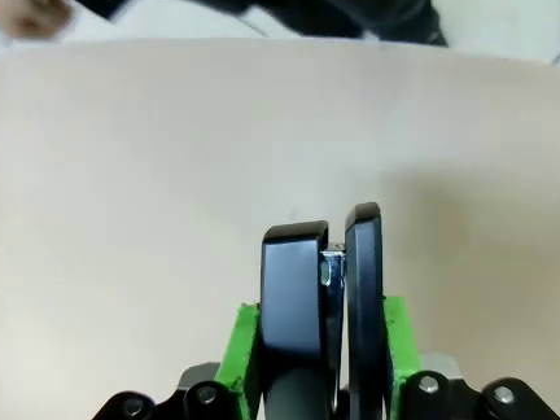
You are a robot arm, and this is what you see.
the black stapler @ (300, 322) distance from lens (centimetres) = 13.1
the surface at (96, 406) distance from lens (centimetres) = 34.5
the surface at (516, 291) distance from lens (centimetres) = 22.0
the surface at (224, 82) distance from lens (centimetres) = 26.5
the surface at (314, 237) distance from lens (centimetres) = 13.2
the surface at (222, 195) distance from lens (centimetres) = 27.5
